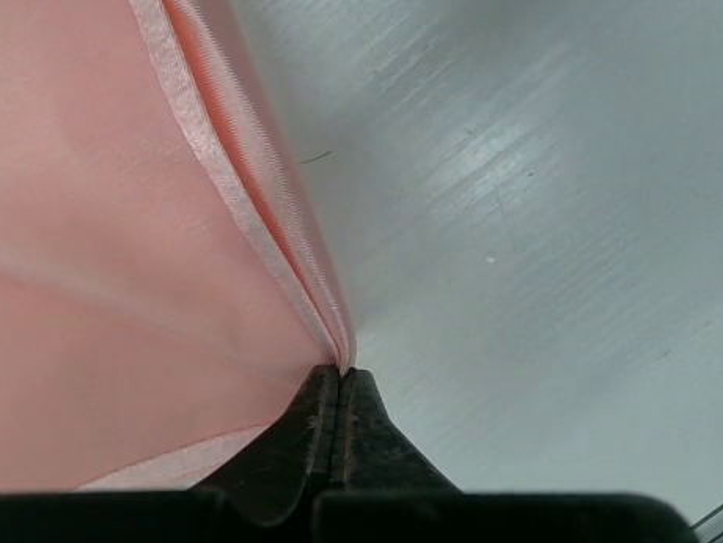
Question: does the napkin located at (x=51, y=161) sit further than 0.3 metres away from the lens
Return a boolean.
Answer: False

Question: Determine the distance from point (x=607, y=279) to the napkin located at (x=51, y=161). Tell me briefly.
Answer: roughly 0.159 metres

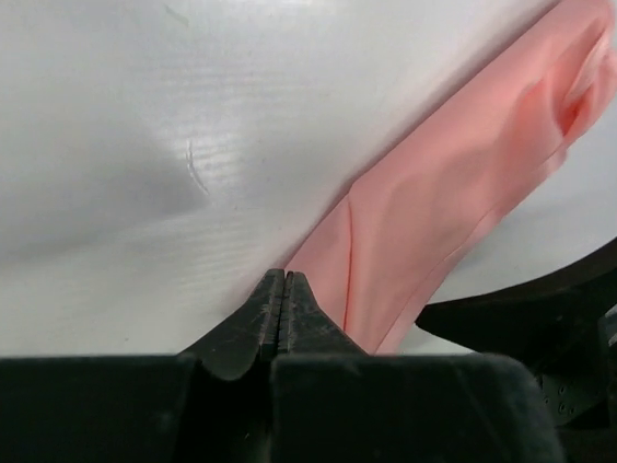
Question: does the napkin located at (x=464, y=171) sit further than 0.09 metres away from the lens
Return a boolean.
Answer: True

Question: Determine the distance from point (x=130, y=307) to the napkin located at (x=464, y=171). Tell me briefly.
Answer: roughly 0.170 metres

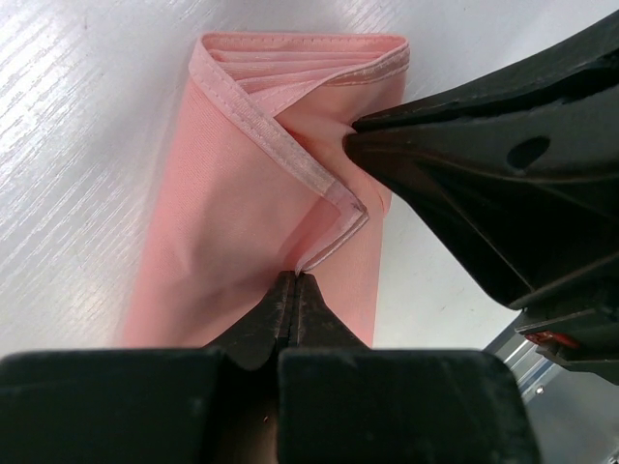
Question: does the napkin located at (x=242, y=184) sit further than 0.22 metres away from the lens
Return a boolean.
Answer: False

Question: Determine the distance from the napkin located at (x=242, y=184) to point (x=255, y=41). Tell me briefly.
Answer: roughly 0.044 metres

